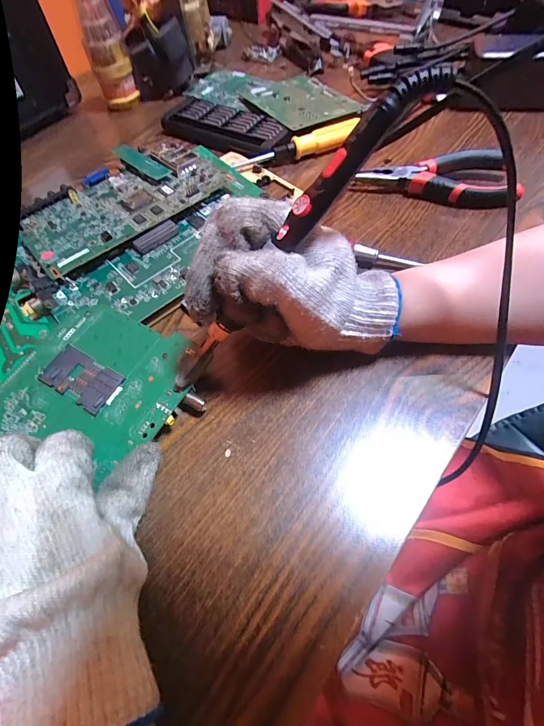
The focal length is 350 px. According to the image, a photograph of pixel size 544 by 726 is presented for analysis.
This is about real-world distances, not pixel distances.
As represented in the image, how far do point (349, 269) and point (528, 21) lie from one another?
41.8 cm

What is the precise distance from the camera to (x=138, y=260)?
0.299 meters

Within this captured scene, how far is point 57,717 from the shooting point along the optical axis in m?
0.116

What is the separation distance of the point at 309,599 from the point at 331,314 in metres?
0.153

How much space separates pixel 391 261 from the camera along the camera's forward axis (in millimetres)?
299

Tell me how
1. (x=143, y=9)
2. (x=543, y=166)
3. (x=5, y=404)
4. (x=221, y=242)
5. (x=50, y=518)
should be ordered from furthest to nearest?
(x=143, y=9)
(x=543, y=166)
(x=5, y=404)
(x=221, y=242)
(x=50, y=518)

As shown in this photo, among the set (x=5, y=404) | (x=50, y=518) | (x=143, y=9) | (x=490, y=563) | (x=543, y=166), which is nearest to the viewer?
(x=50, y=518)

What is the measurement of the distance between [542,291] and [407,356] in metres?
0.087

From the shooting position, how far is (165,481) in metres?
0.211

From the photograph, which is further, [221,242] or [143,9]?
[143,9]

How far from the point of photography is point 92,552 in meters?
0.154

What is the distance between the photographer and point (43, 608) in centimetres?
12.9

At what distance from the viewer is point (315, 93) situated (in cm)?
43.9

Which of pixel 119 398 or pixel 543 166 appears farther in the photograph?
pixel 543 166

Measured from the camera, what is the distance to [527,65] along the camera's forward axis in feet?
1.263

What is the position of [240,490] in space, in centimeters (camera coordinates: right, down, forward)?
(-1.9, 7.8, 20.7)

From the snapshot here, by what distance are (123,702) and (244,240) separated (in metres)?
0.209

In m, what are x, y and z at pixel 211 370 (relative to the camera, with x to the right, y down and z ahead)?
(-0.045, 0.006, 0.253)

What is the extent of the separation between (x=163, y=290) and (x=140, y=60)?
1.241 feet

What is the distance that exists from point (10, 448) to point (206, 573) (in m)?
0.122

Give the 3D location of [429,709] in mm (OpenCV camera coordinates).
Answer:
(124, 273, 259)

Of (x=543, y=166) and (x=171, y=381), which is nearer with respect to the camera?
(x=171, y=381)

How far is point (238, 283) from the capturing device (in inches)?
6.91
